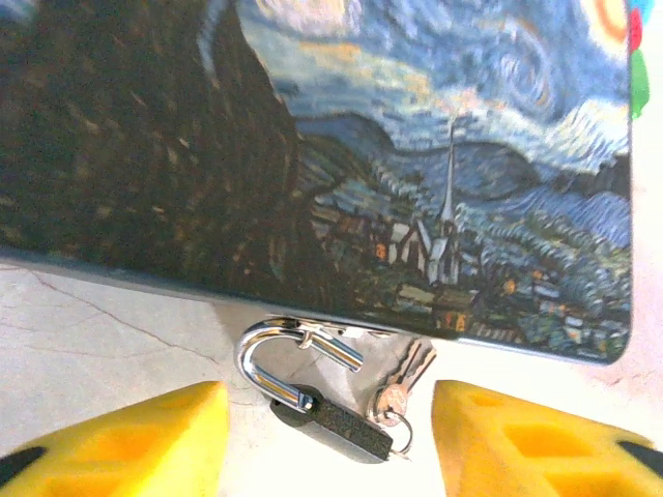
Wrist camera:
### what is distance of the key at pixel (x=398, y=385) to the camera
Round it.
About 16 cm.

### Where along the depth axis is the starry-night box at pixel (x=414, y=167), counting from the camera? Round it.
I'd say 8 cm.

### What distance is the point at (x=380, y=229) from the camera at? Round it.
I'd say 8 cm.

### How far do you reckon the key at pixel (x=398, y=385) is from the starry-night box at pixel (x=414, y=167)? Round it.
Close to 11 cm.

